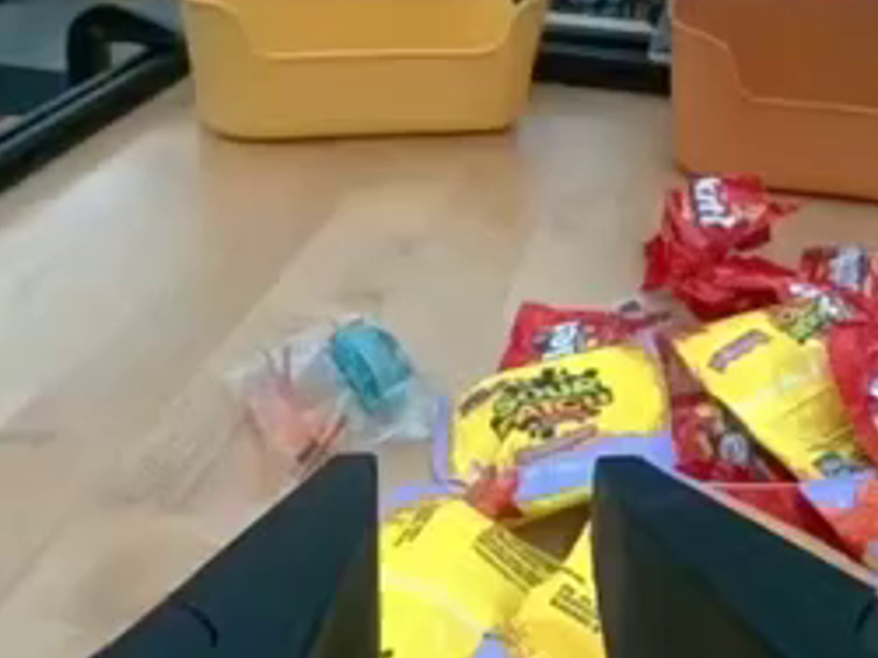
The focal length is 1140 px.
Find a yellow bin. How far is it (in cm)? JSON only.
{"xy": [302, 68], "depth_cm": 58.7}
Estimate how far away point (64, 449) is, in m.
0.365
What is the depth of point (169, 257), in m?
0.489
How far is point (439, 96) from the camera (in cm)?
61.4
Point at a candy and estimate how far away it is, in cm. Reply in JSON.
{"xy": [456, 565], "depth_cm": 29.9}
